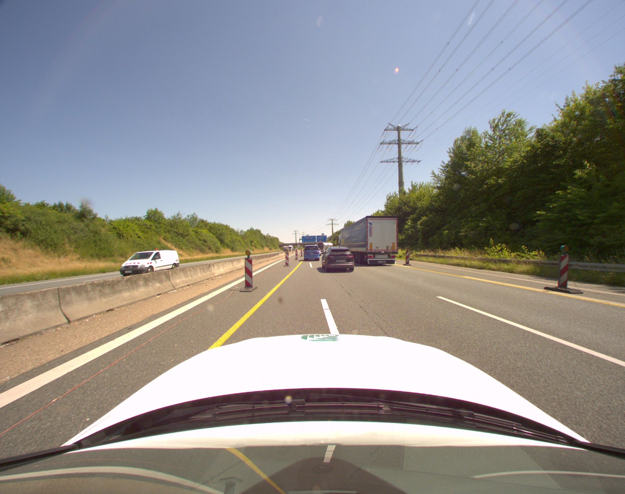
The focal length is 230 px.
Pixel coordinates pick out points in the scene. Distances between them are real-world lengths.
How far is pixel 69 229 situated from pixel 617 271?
4775cm

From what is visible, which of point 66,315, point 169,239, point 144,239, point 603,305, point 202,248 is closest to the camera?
point 66,315

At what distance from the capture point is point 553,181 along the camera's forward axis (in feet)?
53.9

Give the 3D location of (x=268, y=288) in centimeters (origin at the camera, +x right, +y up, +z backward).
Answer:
(-183, -160, -886)

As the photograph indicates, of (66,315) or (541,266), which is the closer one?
(66,315)

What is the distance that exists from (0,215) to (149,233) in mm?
20053

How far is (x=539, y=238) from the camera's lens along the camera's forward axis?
53.4ft

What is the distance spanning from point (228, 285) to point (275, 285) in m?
1.97

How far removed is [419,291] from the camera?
25.5 ft

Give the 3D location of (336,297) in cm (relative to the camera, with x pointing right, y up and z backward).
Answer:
(60, -156, -711)

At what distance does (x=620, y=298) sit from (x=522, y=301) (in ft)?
9.31

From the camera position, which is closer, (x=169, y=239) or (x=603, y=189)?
(x=603, y=189)

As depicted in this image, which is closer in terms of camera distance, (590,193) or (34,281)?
(590,193)

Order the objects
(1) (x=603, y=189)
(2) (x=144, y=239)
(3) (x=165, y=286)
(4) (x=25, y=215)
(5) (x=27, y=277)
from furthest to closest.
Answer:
1. (2) (x=144, y=239)
2. (4) (x=25, y=215)
3. (5) (x=27, y=277)
4. (1) (x=603, y=189)
5. (3) (x=165, y=286)

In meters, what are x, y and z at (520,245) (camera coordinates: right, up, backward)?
(14.27, -0.01, -16.35)

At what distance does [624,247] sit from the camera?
36.8ft

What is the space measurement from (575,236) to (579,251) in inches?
32.5

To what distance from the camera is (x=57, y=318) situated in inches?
191

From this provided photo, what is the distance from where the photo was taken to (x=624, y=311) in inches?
204

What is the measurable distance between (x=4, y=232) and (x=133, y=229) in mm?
16391

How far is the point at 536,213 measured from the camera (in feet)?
51.9

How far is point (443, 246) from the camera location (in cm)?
2633

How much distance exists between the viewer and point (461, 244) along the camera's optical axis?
2400 cm
